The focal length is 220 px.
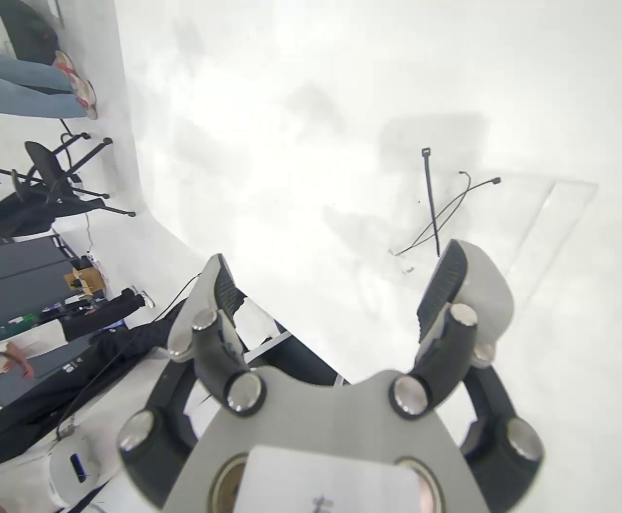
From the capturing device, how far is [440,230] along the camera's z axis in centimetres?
17.8

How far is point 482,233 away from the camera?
0.165 metres

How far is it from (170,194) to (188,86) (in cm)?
17.2

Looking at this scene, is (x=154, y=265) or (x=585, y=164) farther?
(x=154, y=265)

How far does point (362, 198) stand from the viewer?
20.2 centimetres

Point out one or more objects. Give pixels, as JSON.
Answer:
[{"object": "clear plastic sheet", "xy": [544, 217]}]

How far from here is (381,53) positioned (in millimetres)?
157

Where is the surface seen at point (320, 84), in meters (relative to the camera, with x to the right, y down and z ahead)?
(-0.007, -0.133, 0.185)

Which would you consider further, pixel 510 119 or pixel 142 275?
pixel 142 275

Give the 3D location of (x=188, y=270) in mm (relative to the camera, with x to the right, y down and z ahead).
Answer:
(-1323, 286, 2028)

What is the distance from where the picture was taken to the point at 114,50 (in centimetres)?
137.3

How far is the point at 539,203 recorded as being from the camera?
0.143m

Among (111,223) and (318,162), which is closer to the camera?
(318,162)

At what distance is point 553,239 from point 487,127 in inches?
3.46

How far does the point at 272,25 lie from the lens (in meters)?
0.187

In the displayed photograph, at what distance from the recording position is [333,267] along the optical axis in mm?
247

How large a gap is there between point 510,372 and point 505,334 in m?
0.040

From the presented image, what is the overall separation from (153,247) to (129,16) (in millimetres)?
2492
